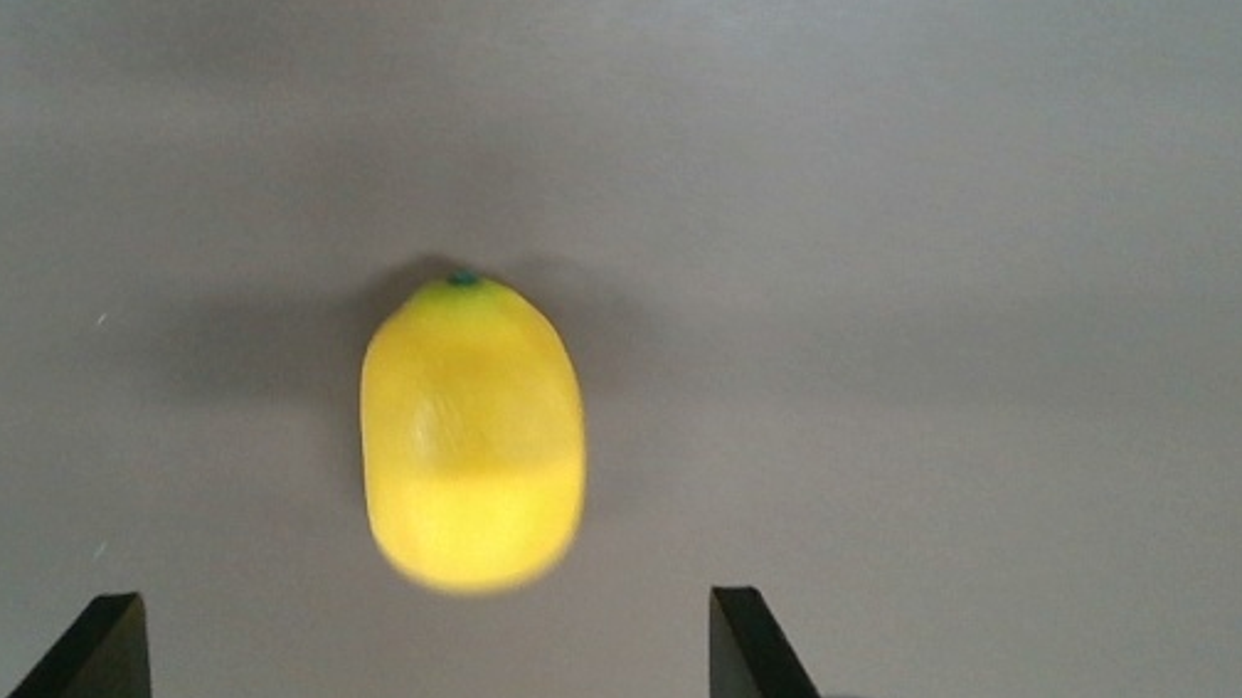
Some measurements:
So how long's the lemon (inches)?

About 3.3 inches, I think.

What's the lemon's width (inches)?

It's about 2.2 inches across.

